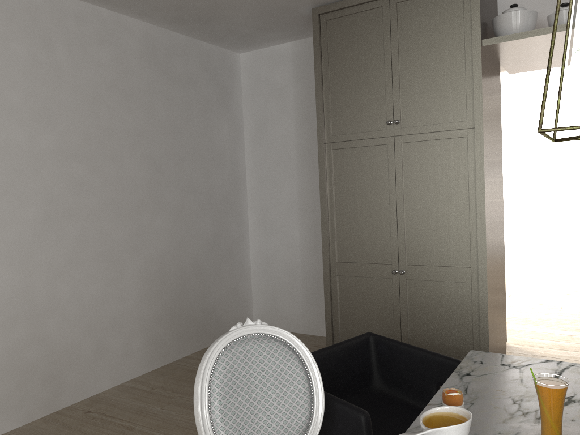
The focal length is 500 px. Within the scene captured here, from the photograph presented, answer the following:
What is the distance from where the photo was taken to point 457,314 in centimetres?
296

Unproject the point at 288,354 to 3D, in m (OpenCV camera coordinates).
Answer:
(-0.01, 0.38, 1.38)

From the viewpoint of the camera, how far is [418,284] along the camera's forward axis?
3071mm

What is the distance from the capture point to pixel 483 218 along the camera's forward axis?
282cm

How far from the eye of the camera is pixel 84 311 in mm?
2993

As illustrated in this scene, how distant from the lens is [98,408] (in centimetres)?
285

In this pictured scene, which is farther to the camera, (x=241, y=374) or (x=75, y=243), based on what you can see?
(x=75, y=243)

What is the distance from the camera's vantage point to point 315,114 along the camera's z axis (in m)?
3.95

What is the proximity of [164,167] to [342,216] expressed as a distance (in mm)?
1305

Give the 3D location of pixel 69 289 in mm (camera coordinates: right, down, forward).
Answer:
(-1278, 420, 2918)

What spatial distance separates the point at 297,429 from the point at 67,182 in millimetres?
2184

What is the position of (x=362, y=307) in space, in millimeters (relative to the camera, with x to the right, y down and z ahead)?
(476, 587, 3283)

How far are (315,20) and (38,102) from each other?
177 cm

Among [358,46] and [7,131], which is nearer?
[7,131]

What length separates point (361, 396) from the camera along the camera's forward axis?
1937mm

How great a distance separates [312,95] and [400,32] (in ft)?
3.47

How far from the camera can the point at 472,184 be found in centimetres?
286

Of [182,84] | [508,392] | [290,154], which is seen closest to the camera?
[508,392]

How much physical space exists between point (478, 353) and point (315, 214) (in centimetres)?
234

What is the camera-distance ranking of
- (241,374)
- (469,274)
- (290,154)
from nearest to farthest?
(241,374)
(469,274)
(290,154)

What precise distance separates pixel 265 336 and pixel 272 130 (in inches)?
117

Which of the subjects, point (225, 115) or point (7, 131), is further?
point (225, 115)

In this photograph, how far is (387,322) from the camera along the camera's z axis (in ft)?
10.5
